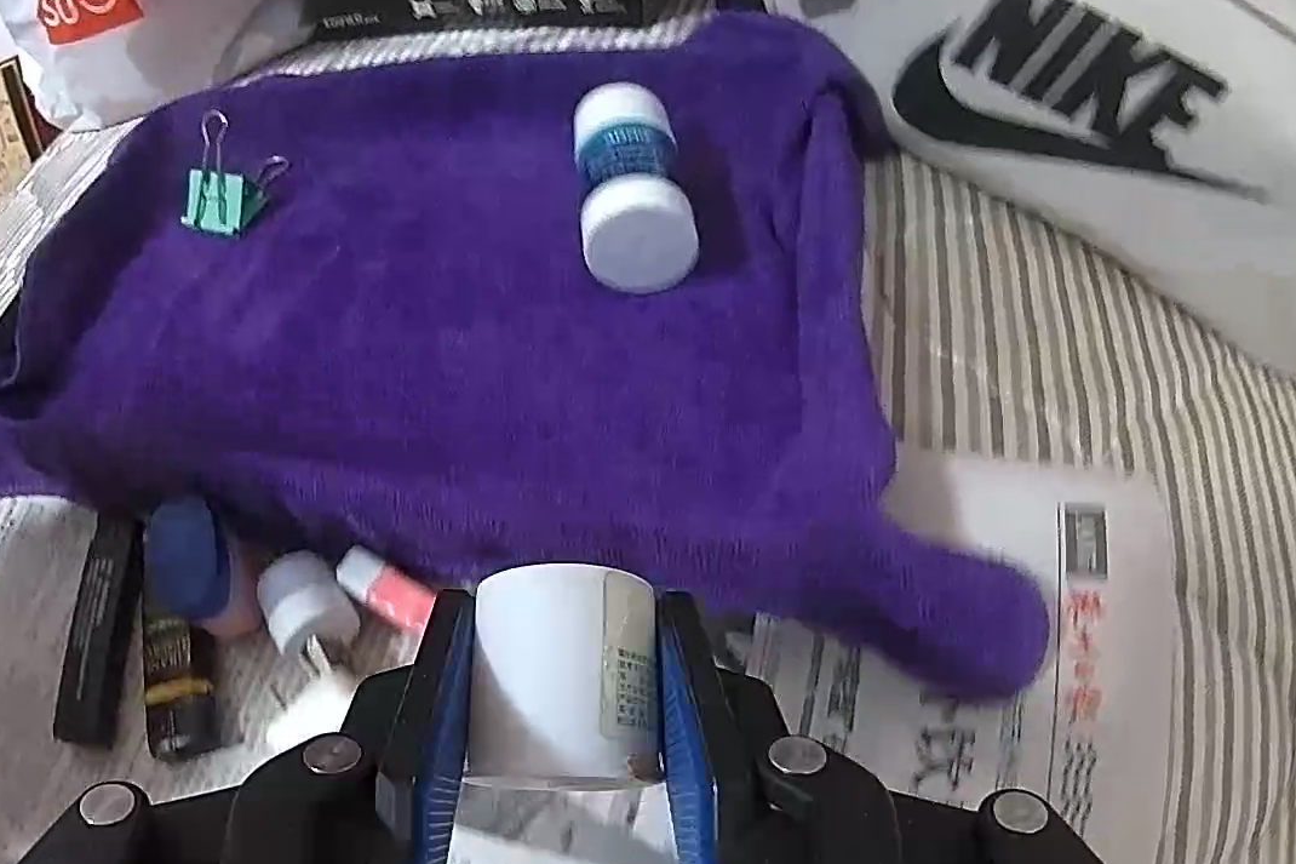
> If the robot picked up the grey Nike bag near [1133, 26], which way would it have to carry it in the image to reach the towel near [407, 350], down or up?
down
> Is the 6 cm finger gap wide enough to fit the white labelled bottle near [563, 685]? (yes/no)
yes
> Moving the blue-and-white bottle near [630, 195] horizontally to reach the towel near [407, 350]: right or left?
left
